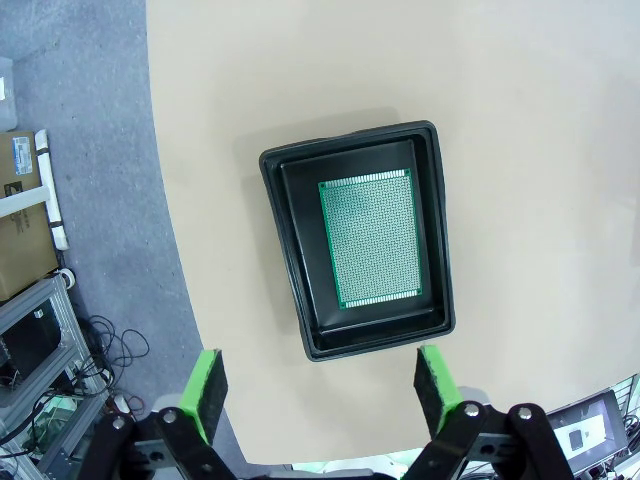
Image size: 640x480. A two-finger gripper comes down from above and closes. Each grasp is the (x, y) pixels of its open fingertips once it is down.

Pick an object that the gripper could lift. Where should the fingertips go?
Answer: [[414, 234], [450, 227]]

